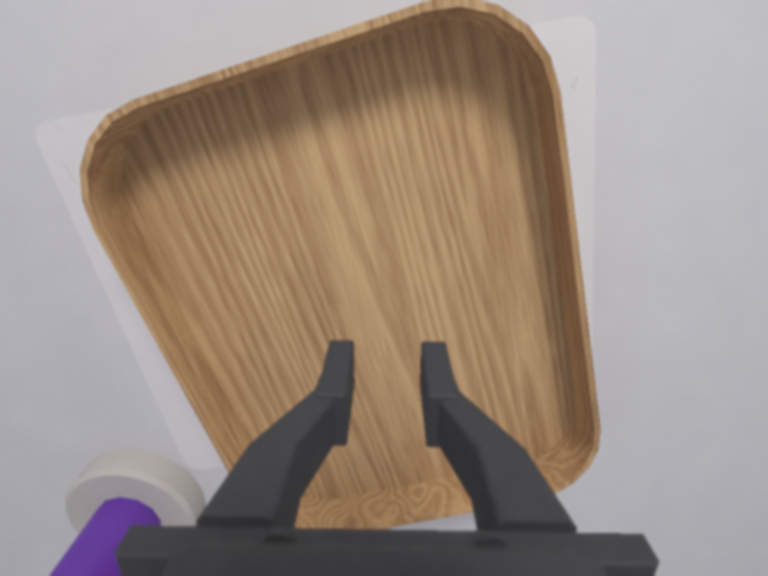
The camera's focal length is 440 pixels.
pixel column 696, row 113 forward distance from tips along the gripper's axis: 11 centimeters.
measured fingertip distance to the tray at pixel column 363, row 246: 11 centimeters.
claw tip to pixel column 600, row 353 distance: 18 centimeters.
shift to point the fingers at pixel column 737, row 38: Right: 16 centimeters, up: 11 centimeters.
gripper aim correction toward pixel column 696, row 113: Right: 15 centimeters, up: 7 centimeters.
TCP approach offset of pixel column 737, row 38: 11 centimeters.
